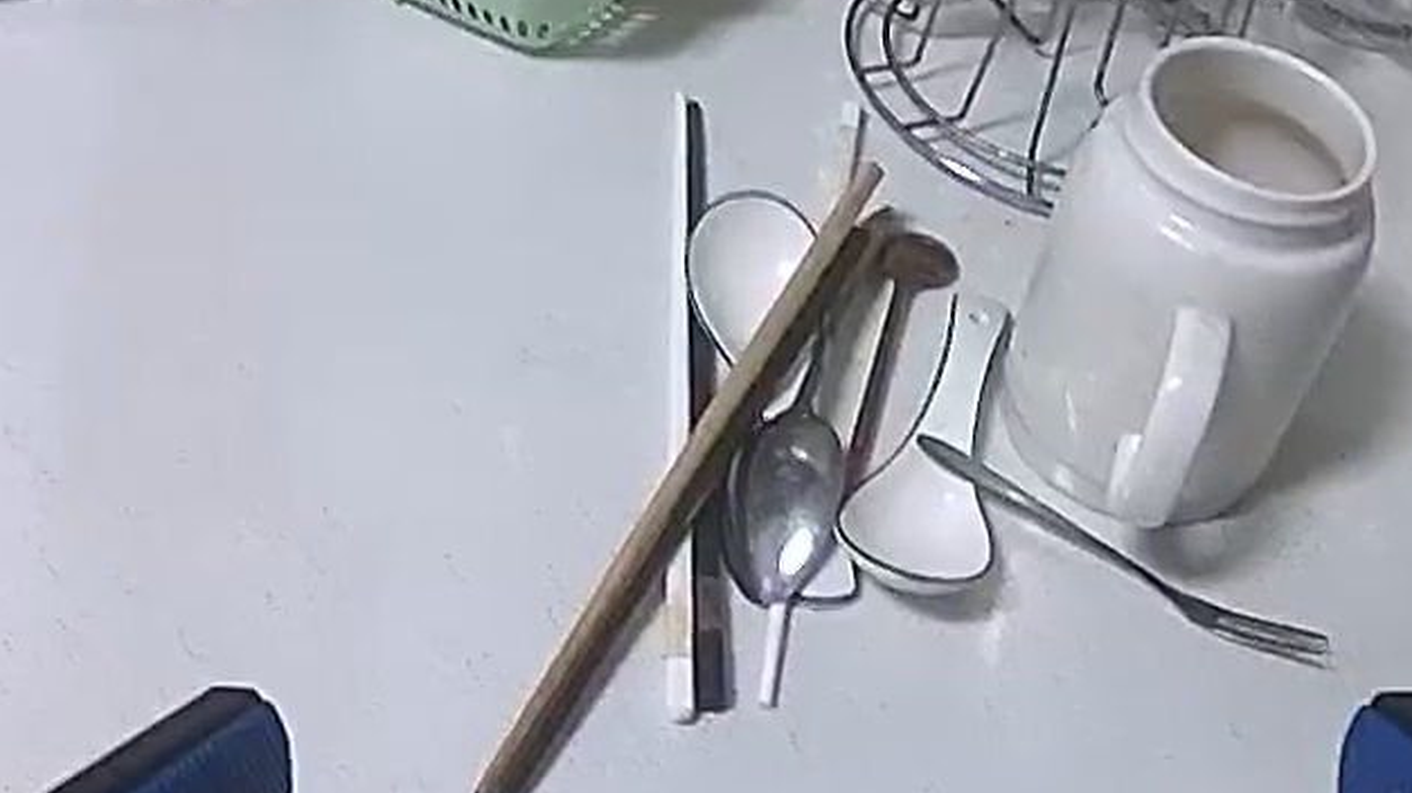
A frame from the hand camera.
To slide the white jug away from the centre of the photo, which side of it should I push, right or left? Left
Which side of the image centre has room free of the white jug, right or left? Left
